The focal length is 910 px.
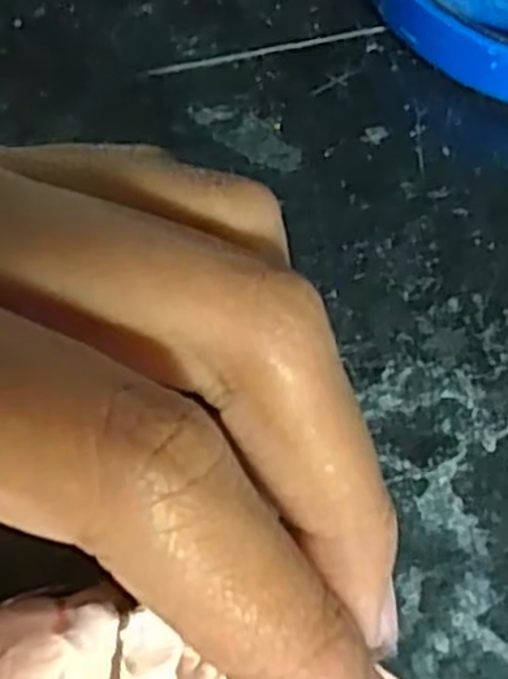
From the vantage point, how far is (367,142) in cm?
15.3

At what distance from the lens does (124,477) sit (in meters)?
0.08

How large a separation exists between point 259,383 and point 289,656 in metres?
0.03

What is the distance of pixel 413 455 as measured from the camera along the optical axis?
0.14 metres

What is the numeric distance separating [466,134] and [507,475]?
5.9 centimetres

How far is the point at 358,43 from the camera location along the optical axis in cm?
16.1

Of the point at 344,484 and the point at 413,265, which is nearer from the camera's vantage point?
the point at 344,484

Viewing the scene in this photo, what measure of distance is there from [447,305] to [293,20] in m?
0.06

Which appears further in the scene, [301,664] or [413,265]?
[413,265]

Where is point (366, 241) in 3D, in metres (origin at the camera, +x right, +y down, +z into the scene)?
(0.018, -0.016, 0.146)

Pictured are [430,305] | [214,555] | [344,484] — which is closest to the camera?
[214,555]

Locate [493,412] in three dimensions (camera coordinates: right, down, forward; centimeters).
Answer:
(3.6, 1.1, 13.7)

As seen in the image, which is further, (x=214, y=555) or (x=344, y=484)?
(x=344, y=484)

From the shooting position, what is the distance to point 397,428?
137 millimetres

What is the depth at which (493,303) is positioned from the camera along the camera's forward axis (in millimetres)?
144

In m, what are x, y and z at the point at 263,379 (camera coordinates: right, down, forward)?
(0.001, 0.004, 0.098)

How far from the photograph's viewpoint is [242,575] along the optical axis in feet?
0.28

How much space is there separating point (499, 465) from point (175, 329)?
62 millimetres

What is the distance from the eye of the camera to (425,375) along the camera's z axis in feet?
0.46

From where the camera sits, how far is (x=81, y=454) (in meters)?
0.08

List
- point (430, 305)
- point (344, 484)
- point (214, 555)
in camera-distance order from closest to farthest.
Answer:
point (214, 555) → point (344, 484) → point (430, 305)

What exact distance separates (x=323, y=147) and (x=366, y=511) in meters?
0.07

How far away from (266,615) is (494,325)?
7.4cm
